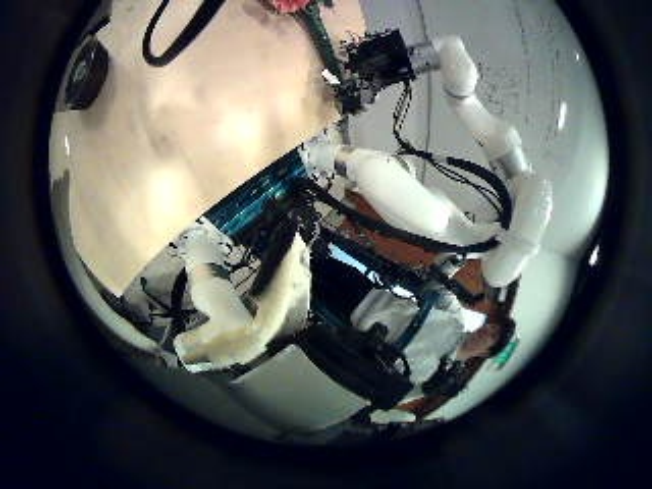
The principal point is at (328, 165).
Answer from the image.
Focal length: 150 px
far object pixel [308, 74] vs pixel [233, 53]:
pixel [308, 74]
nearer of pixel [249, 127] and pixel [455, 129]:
pixel [249, 127]
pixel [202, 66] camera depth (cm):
20.5
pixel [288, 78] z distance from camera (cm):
34.7
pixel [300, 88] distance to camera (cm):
38.0
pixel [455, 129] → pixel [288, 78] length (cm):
105.5
